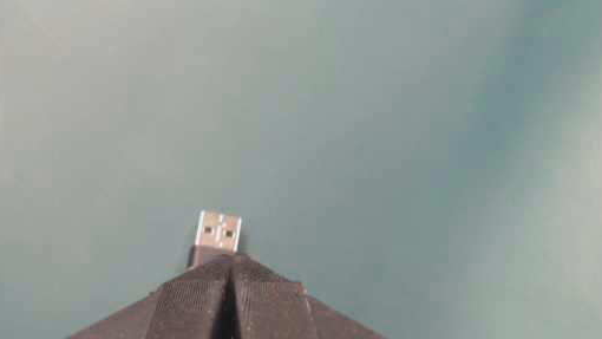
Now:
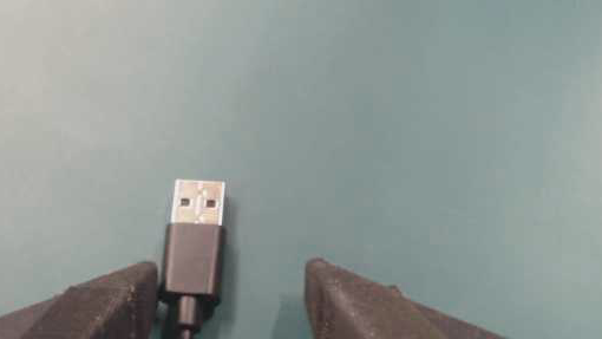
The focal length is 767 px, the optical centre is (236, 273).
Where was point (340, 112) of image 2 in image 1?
[385, 175]
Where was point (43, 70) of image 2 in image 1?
[157, 96]
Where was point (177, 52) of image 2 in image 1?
[265, 103]
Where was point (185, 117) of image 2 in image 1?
[263, 155]
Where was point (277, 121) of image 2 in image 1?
[335, 172]
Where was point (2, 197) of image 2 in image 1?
[109, 191]
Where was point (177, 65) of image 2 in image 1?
[263, 113]
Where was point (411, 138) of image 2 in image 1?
[437, 206]
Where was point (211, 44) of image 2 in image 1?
[293, 102]
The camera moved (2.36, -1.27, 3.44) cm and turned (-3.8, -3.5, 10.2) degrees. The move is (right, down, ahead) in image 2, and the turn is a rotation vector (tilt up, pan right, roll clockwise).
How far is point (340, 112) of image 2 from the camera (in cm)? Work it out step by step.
In image 1: (385, 175)
Lens distortion: small
Corrected for the turn = (385, 175) rotated by (3.8, 3.5, -10.2) degrees = (411, 92)
Parallax in x = 411 − 340 = 71 px
Pixels from centre = 411 − 236 = 175 px
Depth = (focal length × move right − pixels from centre × move ahead) / parallax = (767 × 2.36 − 175 × 3.44) / 71 = (1810.12 − 602) / 71 = 1208.12 / 71 = 17.0 cm
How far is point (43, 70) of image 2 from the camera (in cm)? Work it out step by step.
In image 1: (157, 96)
Lens distortion: small
Corrected for the turn = (157, 96) rotated by (3.8, 3.5, -10.2) degrees = (168, 56)
Parallax in x = 168 − 43 = 125 px
Pixels from centre = 168 − 236 = -68 px
Depth = (focal length × move right − pixels from centre × move ahead) / parallax = (767 × 2.36 − (-68) × 3.44) / 125 = (1810.12 − (-233.92)) / 125 = 2044.04 / 125 = 16.4 cm
